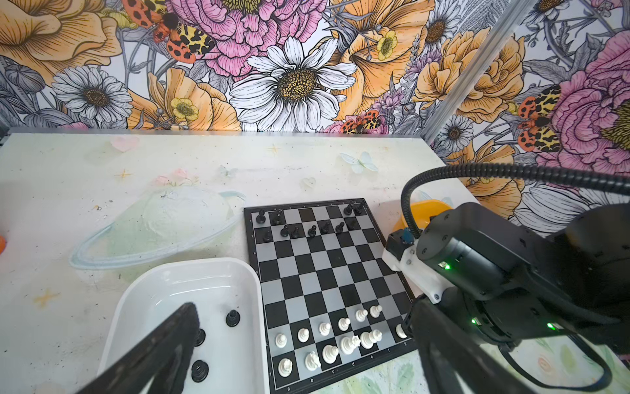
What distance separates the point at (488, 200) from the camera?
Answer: 28.1 in
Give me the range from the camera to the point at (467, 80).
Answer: 28.7 in
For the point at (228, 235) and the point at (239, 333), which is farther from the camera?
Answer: the point at (228, 235)
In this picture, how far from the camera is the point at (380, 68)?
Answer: 24.8 in
